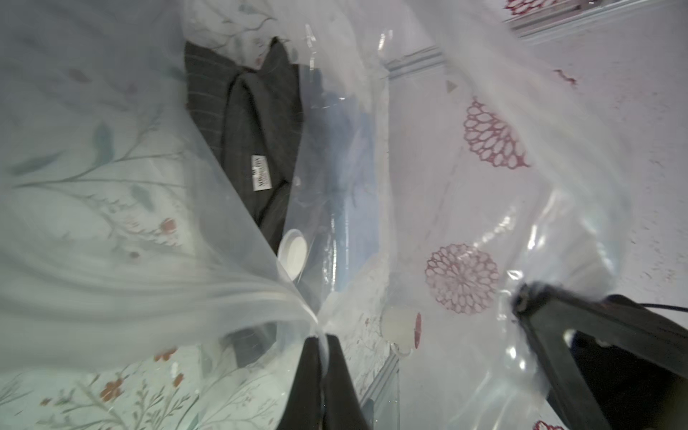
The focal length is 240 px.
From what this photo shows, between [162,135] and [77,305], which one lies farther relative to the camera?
[162,135]

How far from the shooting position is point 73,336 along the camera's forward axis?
0.147 meters

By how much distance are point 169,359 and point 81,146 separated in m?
0.157

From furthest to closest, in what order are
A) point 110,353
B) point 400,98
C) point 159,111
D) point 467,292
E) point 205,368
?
point 400,98 > point 467,292 > point 205,368 > point 159,111 > point 110,353

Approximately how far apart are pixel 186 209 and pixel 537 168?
26.27 inches

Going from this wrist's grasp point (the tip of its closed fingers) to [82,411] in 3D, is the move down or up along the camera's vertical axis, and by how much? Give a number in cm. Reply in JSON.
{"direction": "down", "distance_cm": 6.6}

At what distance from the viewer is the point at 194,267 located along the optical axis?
19.7cm

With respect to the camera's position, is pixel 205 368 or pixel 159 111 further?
pixel 205 368

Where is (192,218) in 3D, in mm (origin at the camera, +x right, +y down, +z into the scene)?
(-113, 4, 204)

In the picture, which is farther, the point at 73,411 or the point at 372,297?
the point at 372,297

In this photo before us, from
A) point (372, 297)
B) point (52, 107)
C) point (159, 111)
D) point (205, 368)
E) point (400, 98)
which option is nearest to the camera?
point (52, 107)

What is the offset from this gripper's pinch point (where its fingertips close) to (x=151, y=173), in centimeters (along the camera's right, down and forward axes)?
(-12.6, -7.7, 7.7)

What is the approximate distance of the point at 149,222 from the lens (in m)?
0.170

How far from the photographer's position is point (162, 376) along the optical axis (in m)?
0.186

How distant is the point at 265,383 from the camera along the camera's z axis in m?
0.270

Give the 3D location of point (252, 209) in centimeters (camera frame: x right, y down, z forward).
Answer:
(-7.7, -0.4, 24.8)

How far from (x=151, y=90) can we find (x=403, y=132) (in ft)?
2.061

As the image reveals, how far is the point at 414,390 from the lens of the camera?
71.6cm

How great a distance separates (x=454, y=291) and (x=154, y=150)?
27.31 inches

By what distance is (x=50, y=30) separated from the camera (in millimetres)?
138

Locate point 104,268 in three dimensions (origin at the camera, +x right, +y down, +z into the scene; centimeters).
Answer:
(-14.0, 3.3, 15.1)

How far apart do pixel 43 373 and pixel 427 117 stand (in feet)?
2.440

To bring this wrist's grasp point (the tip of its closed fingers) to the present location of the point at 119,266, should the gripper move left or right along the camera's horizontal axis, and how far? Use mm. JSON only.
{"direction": "left", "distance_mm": 136}

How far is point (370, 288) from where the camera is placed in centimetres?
54.7

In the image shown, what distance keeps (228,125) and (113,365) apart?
7.61 inches

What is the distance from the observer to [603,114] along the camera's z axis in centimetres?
46.5

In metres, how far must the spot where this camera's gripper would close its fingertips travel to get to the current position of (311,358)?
0.019
